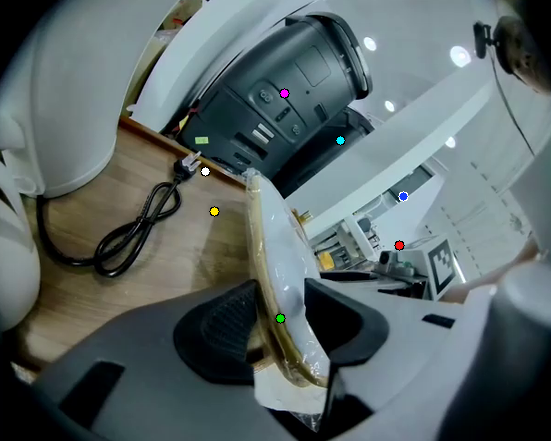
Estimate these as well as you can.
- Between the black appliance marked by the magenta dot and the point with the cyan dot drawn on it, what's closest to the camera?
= black appliance marked by the magenta dot
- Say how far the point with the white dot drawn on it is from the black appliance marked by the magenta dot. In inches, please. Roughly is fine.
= 21
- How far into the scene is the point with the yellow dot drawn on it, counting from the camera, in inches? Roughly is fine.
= 8
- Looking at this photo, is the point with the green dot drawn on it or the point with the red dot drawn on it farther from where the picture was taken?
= point with the red dot drawn on it
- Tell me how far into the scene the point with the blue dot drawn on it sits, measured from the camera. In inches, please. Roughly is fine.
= 166
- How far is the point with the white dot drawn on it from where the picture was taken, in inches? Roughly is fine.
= 9
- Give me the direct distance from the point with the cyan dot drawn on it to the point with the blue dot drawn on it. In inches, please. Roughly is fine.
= 223
